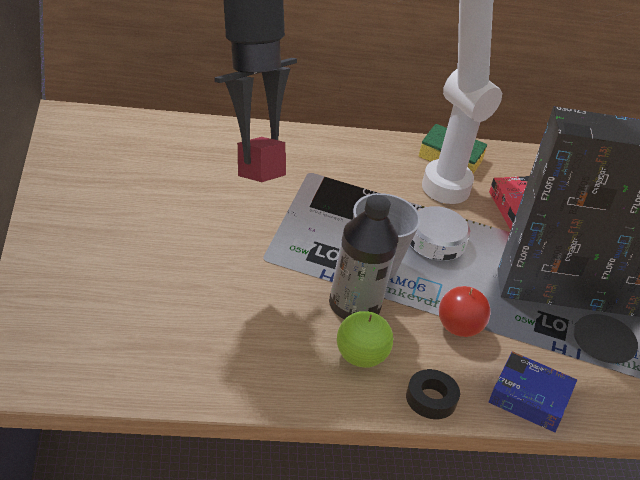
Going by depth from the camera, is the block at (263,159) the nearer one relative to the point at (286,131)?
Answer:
Yes.
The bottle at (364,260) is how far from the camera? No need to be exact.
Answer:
The bottle at (364,260) sits about 1.3 m away.
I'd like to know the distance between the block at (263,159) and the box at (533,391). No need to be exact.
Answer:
My estimate is 0.4 m.
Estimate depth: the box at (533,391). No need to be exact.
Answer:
About 1.3 m from the camera.
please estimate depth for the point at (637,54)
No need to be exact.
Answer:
1.9 m from the camera.
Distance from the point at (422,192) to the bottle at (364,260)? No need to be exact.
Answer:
Roughly 0.3 m in a straight line.
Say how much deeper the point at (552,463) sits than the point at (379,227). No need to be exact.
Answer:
Estimated 0.8 m.
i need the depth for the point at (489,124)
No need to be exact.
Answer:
Looks like 2.0 m.
